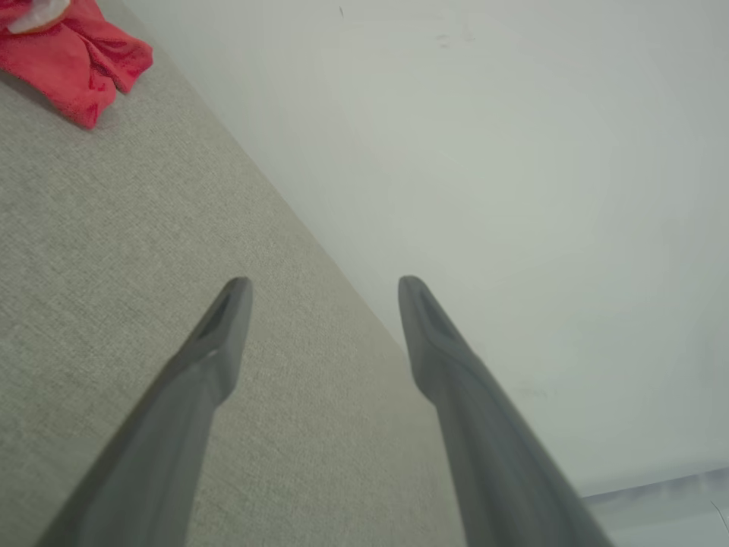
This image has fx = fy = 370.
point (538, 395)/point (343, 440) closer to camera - Point (343, 440)
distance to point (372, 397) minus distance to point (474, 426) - 0.33 metres
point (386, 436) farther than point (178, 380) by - 0.32 metres
